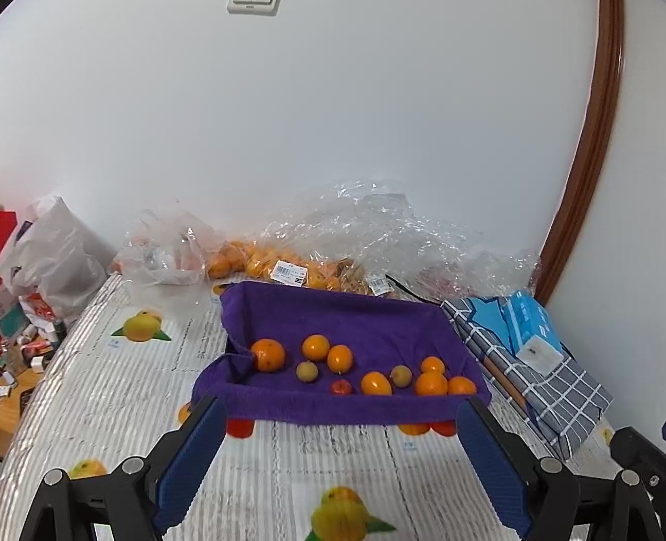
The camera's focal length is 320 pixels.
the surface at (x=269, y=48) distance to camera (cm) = 45
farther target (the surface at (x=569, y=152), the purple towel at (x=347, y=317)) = surface at (x=569, y=152)
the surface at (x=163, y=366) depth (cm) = 32
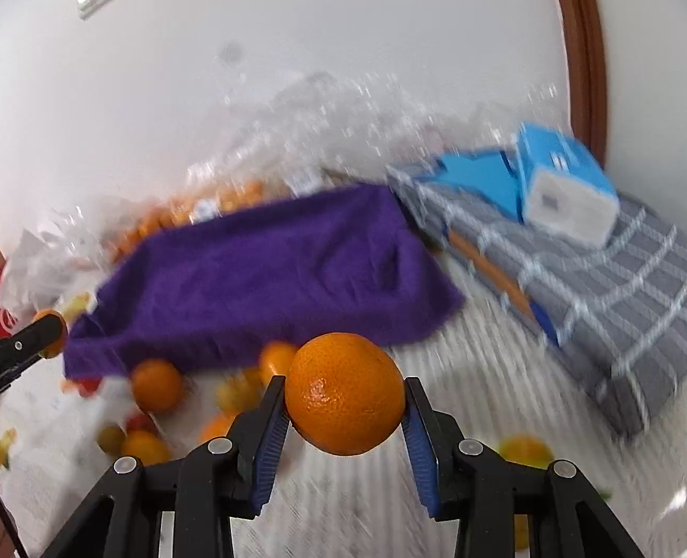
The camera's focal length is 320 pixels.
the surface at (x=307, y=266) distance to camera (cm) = 29
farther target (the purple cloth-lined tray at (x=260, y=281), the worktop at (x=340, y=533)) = purple cloth-lined tray
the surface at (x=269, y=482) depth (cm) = 7
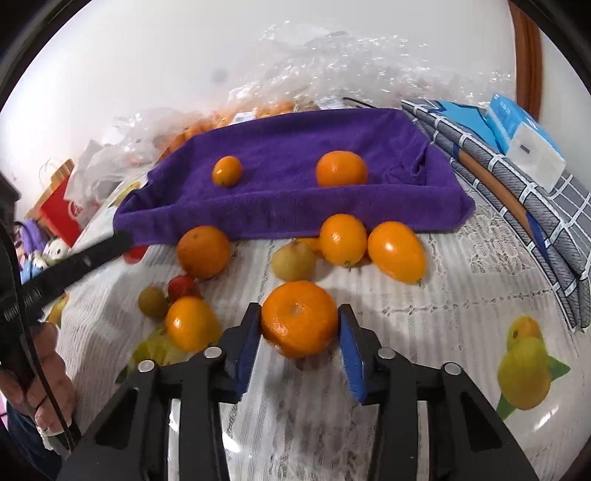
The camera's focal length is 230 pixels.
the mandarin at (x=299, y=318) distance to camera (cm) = 10
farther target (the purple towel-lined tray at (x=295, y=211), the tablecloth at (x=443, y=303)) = purple towel-lined tray
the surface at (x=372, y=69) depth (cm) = 31
